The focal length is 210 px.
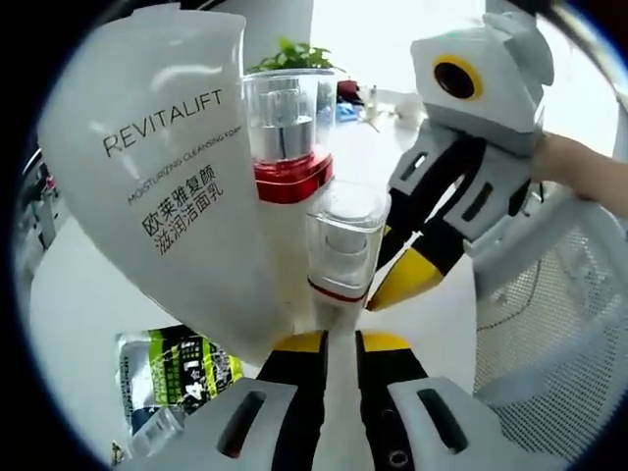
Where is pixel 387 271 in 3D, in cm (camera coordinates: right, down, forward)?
(5.2, 2.9, 20.2)

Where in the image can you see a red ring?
(339, 290)

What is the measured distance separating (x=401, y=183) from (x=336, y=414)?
6.47 inches

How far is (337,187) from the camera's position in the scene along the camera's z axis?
0.275ft

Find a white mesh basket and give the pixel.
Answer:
(554, 304)

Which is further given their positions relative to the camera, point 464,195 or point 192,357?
point 192,357

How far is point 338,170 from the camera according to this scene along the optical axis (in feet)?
1.18

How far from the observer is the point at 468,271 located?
0.20 meters

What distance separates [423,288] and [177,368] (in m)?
0.20

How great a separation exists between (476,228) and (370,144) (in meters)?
0.47

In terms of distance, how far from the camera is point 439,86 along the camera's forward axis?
0.256ft

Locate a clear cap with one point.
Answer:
[287,132]

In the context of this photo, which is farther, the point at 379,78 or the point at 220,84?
the point at 379,78

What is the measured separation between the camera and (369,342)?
8.9 centimetres

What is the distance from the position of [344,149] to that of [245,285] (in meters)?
0.44

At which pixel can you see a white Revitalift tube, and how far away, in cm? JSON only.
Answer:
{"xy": [167, 177], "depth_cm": 3.0}

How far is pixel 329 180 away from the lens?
87 millimetres

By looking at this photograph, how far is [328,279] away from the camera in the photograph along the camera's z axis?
0.09 metres

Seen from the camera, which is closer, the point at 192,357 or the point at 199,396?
the point at 199,396

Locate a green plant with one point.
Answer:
(291,54)

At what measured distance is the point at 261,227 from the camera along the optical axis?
0.225 feet

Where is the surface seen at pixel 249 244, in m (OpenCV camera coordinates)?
(-0.027, 0.001, 0.063)
